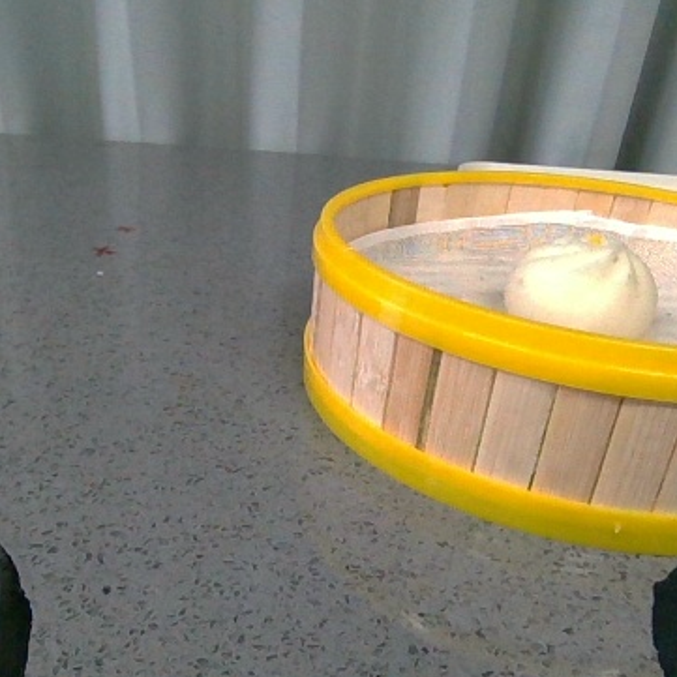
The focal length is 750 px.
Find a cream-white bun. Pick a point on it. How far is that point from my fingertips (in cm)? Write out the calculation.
Where the fingertips would meet: at (332, 603), depth ≈ 10.2 cm
Cream-white bun: at (587, 284), depth ≈ 27.8 cm
Ahead = object depth - fingertip depth = 27.8 - 10.2 = 17.6 cm
Right of the fingertips ≈ 11.1 cm
Down from the fingertips ≈ -8.2 cm
Distance = √(ahead² + right² + down²) = √(17.6² + 11.1² + (-8.2)²) = 22.4 cm
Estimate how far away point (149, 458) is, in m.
0.264
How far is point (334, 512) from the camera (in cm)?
24.3
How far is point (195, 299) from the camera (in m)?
0.397
